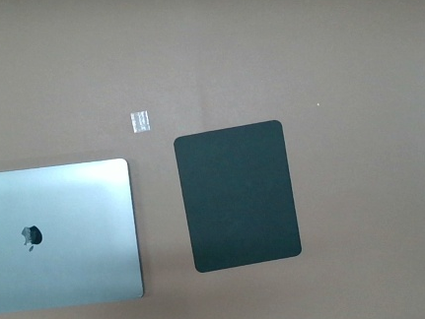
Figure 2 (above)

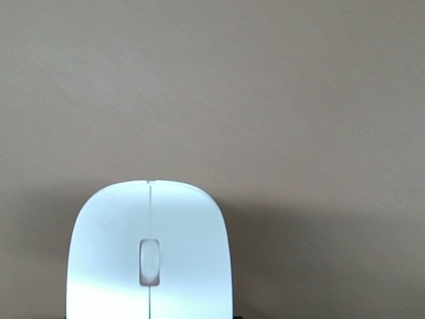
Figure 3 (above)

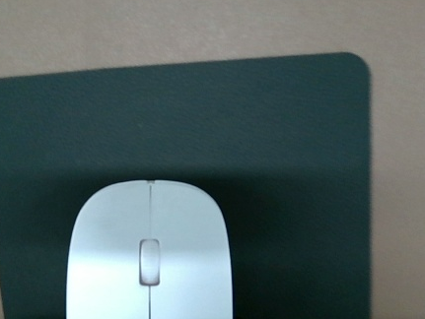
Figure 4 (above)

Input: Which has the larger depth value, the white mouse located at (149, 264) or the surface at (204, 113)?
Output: the surface at (204, 113)
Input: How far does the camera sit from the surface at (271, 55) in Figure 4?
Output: That's 16.3 centimetres.
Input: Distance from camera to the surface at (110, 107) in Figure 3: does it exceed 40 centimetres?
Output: No
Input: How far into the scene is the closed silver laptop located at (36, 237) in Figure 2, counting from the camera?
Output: Maybe 54.0 centimetres.
